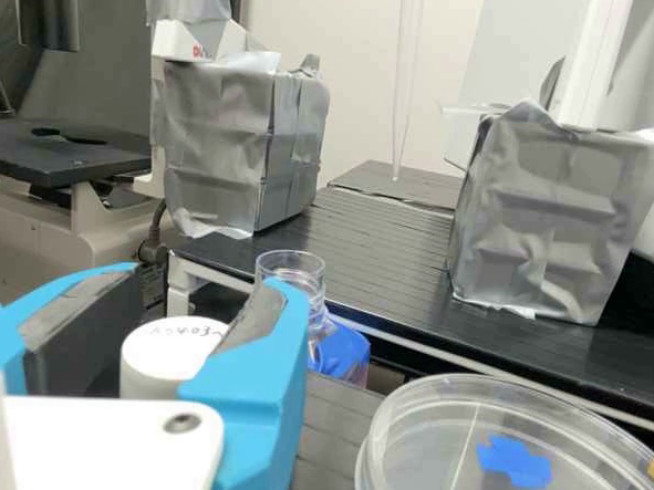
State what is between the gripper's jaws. A white round cap with handwriting on it
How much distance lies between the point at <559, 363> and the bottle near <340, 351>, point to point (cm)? 11.1
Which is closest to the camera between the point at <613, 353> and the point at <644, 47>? point at <613, 353>
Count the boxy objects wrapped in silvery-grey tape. Two
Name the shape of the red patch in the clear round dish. The patch in the clear round dish is blue, not red, and is irregularly shaped.
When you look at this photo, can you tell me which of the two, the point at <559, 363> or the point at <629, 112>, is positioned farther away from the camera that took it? point at <629, 112>
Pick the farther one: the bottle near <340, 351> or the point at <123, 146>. point at <123, 146>
